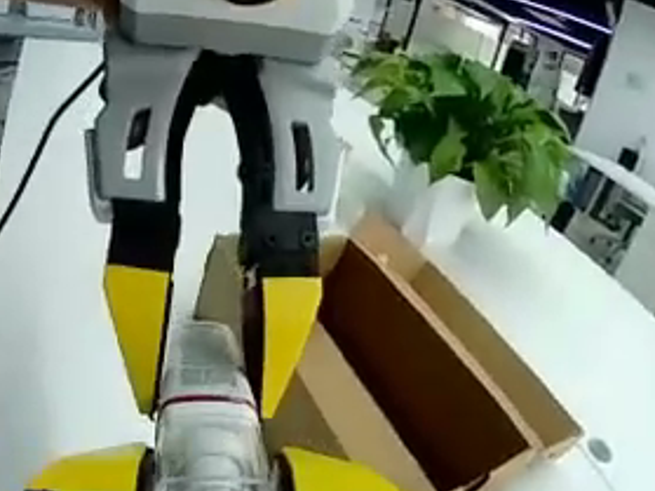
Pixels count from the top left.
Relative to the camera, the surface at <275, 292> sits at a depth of 161 mm.
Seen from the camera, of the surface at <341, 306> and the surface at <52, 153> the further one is the surface at <52, 153>.
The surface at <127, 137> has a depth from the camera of 153 mm.
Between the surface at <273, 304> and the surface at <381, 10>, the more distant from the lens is the surface at <381, 10>.
